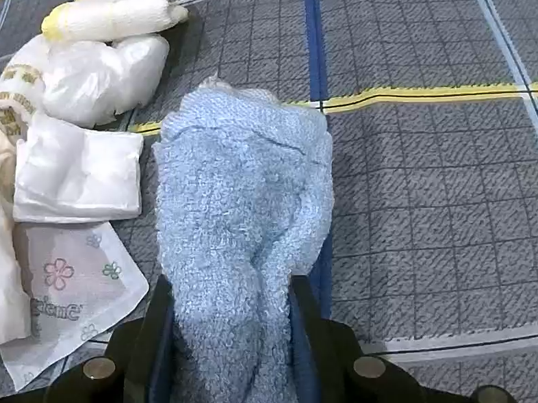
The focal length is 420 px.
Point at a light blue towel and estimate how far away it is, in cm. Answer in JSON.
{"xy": [246, 195], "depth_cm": 11.5}
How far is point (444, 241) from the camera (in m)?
0.141
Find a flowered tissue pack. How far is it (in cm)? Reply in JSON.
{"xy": [70, 291], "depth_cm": 16.6}
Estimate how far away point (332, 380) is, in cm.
7.6
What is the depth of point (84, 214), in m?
0.181
